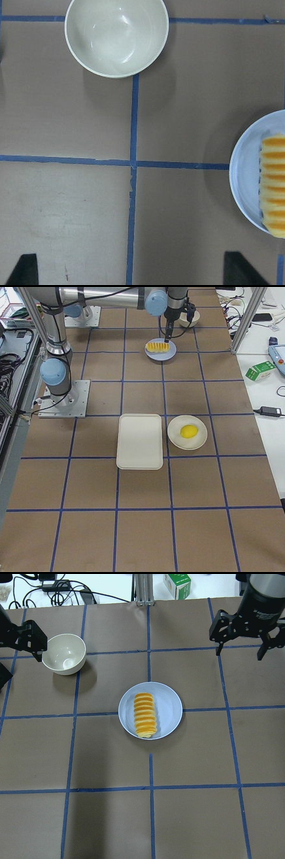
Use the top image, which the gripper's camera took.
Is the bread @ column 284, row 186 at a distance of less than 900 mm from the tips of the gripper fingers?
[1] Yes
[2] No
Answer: 1
